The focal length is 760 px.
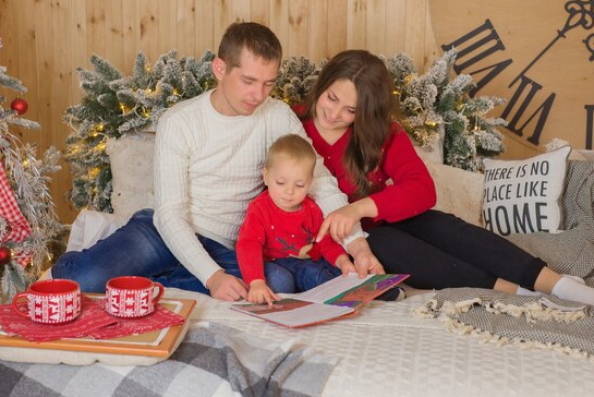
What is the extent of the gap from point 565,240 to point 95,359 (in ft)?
4.79

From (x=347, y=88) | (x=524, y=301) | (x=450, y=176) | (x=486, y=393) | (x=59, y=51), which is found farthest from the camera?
(x=59, y=51)

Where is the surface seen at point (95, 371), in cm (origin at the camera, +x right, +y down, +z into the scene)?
(-37, 32, 140)

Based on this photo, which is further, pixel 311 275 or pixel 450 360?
pixel 311 275

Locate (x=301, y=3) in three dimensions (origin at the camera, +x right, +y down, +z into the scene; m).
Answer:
(0.02, -0.77, 3.01)

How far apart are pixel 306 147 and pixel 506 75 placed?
1.41 metres

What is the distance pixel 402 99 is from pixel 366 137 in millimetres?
559

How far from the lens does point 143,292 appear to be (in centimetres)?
152

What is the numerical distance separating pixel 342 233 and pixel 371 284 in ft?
0.64

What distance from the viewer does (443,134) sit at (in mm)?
2667

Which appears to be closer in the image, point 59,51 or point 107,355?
point 107,355

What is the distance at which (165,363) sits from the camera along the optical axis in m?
1.42

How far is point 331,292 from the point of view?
5.89ft

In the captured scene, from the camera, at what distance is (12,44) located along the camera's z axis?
121 inches

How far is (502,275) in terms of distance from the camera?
1.99m

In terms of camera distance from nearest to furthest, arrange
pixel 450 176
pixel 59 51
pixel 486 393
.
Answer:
pixel 486 393, pixel 450 176, pixel 59 51

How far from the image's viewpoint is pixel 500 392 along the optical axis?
1397mm

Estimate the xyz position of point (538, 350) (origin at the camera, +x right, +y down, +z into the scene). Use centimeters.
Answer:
(49, 31, 156)

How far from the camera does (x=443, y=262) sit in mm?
1986

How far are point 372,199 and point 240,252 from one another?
1.35 feet

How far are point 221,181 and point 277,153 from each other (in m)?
0.21

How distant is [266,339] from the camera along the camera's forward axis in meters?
1.57
